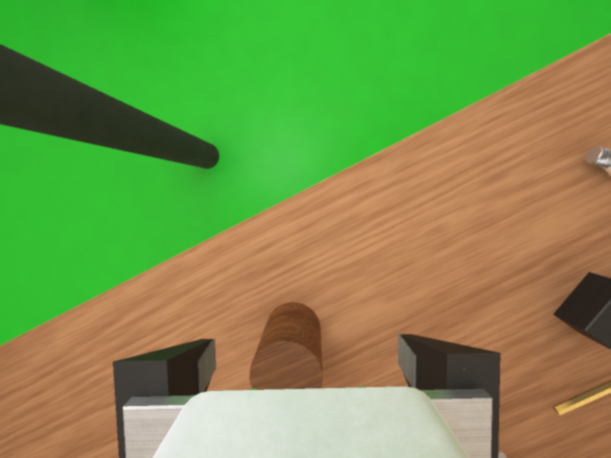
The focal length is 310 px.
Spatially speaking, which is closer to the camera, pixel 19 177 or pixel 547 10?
pixel 547 10

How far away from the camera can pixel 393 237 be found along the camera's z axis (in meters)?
0.266

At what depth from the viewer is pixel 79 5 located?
103.8 cm

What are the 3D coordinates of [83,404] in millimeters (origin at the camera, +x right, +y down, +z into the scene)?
(-209, 165, 293)

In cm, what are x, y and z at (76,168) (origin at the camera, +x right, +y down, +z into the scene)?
(-80.9, -21.5, 110.2)

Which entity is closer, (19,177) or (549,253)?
(549,253)

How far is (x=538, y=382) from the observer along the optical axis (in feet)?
0.913

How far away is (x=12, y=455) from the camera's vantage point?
301 mm

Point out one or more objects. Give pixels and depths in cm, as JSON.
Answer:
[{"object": "block", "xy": [589, 308], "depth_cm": 24.5}, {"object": "cylinder", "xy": [288, 350], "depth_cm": 20.3}]

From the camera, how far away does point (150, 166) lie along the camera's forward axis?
1.094 m

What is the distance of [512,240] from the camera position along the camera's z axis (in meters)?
0.264

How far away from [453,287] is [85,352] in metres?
0.338

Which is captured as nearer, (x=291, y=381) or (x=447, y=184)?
(x=291, y=381)

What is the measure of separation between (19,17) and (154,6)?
0.461 m

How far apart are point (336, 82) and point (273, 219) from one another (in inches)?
36.43

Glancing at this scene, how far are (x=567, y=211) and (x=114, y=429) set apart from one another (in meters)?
0.451

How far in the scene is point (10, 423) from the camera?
297mm

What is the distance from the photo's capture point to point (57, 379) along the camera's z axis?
29.0cm
